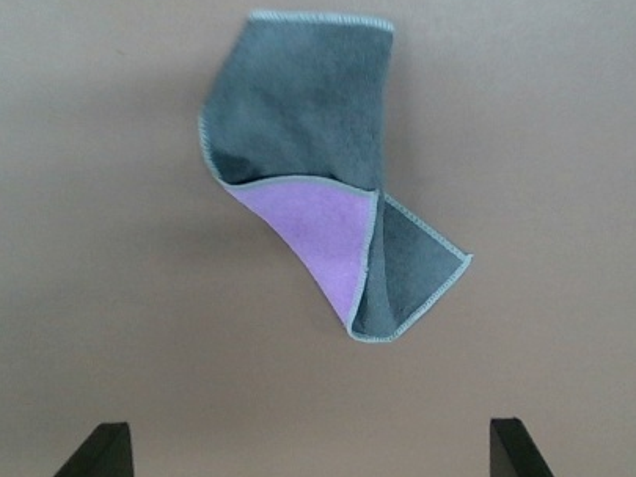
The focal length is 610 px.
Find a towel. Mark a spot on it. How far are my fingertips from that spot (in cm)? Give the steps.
Where the fingertips would meet: pixel (313, 429), depth ≈ 16.4 cm
Towel: pixel (292, 123), depth ≈ 41.4 cm
Ahead = object depth - fingertip depth = 41.4 - 16.4 = 25.0 cm
Right of the fingertips ≈ -3.1 cm
Down from the fingertips ≈ -11.7 cm
Straight-line distance = √(ahead² + right² + down²) = √(25.0² + (-3.1)² + (-11.7)²) = 27.8 cm
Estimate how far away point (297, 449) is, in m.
0.506
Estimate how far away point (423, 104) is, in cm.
41.9
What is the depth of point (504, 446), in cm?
13.2
